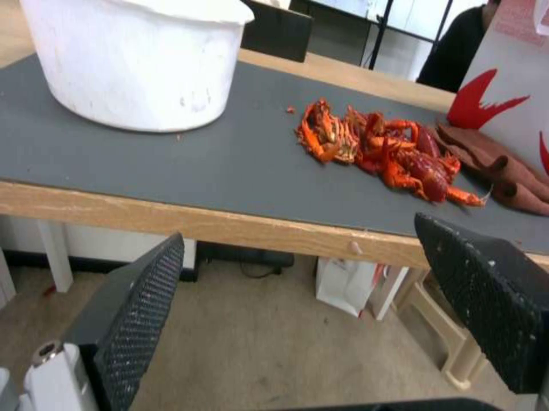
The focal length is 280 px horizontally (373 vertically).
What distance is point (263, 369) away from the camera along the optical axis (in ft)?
3.183

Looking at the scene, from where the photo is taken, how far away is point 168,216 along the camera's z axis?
230mm

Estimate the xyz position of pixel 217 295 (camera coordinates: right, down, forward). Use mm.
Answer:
(-222, 252, 1087)

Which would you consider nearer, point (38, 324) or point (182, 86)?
point (182, 86)

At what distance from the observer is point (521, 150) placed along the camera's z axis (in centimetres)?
46.5

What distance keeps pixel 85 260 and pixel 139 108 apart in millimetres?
928

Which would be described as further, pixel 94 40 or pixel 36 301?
pixel 36 301

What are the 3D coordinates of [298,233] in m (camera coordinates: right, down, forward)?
(0.021, 0.016, 0.243)

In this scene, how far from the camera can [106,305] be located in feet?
0.246

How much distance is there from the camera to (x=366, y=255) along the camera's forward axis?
25.9cm

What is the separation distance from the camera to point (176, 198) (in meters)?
0.231

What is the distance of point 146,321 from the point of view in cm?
8.5

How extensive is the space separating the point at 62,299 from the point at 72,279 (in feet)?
0.201

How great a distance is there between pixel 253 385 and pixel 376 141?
2.647 feet

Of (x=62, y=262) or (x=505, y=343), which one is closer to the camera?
(x=505, y=343)

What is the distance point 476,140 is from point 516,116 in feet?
0.239

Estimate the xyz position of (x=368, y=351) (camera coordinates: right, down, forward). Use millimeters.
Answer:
(367, 415, 1092)

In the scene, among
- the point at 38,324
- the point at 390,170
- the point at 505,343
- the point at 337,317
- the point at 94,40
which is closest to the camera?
the point at 505,343

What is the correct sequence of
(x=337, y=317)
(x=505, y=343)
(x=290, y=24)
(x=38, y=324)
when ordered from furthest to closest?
(x=337, y=317) → (x=38, y=324) → (x=290, y=24) → (x=505, y=343)

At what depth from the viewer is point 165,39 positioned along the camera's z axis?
0.786 feet

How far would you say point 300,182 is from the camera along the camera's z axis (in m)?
0.282

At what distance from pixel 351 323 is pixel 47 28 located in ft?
3.734

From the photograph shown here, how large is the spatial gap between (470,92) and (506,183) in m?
0.250
